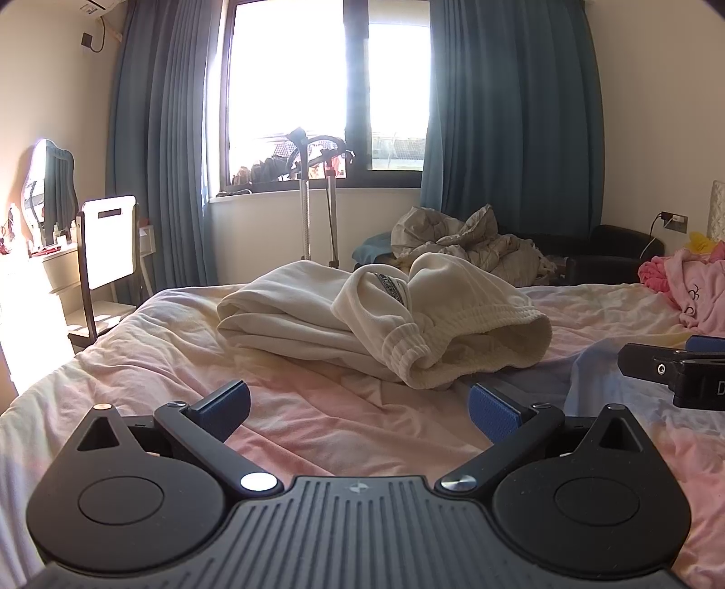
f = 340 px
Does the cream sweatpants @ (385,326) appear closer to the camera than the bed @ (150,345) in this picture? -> Yes
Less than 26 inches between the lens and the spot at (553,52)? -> No
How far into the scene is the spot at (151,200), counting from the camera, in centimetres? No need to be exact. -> Roughly 161 centimetres.
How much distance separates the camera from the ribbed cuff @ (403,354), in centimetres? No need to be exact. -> Approximately 31 centimetres.
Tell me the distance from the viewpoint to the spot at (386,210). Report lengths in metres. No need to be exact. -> Looks like 1.79 metres.
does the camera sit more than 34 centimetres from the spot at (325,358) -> Yes
